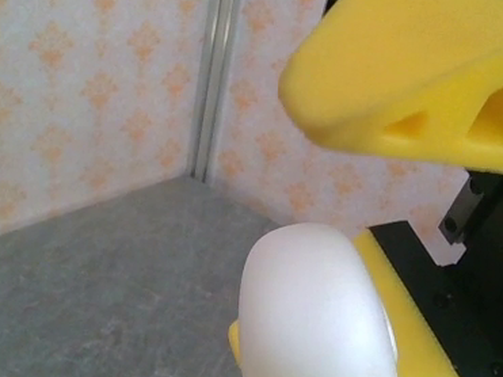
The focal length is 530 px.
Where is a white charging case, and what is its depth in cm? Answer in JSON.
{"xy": [319, 334], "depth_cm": 6.7}
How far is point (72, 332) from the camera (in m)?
0.550
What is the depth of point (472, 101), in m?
0.068
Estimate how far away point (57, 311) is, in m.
0.570
